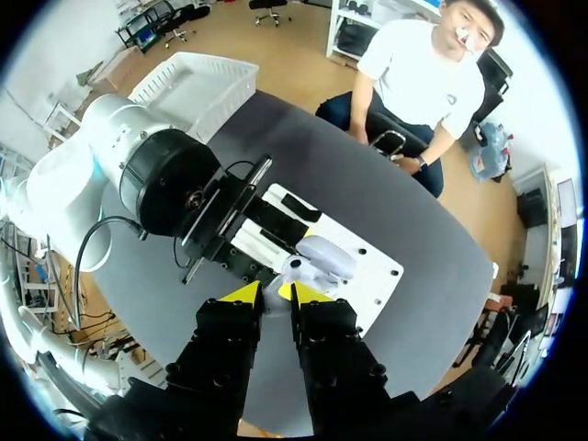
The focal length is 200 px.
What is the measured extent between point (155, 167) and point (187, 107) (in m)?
0.457

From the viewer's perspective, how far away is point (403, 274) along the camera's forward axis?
1.020 feet

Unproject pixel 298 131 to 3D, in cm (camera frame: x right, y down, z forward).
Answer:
(3.1, -17.1, 37.9)

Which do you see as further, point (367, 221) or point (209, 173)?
point (367, 221)

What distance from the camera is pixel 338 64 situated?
1.376 meters

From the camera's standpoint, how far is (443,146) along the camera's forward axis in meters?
0.564

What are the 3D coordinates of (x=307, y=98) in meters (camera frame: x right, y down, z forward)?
(0.181, -0.870, 1.276)

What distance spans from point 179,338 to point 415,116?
1.069 meters

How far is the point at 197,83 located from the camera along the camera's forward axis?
43.0 cm

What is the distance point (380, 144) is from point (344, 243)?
0.662 m

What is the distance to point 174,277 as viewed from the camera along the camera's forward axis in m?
0.323

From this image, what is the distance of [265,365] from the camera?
28.4cm

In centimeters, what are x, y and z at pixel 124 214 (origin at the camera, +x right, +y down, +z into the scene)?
(-38.2, 0.1, 35.3)

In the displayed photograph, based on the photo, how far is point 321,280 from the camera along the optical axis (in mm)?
139

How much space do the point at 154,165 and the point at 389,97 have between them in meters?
0.888

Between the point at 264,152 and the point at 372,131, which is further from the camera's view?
the point at 372,131

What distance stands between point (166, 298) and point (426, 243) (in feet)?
1.780

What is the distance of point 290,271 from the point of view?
5.50 inches

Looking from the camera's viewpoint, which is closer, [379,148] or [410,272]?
[410,272]

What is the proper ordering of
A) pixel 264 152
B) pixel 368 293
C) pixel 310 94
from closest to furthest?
pixel 368 293 → pixel 264 152 → pixel 310 94

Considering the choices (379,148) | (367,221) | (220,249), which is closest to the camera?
(220,249)

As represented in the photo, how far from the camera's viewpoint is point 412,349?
0.273m

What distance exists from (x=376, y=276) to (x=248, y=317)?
0.303 meters
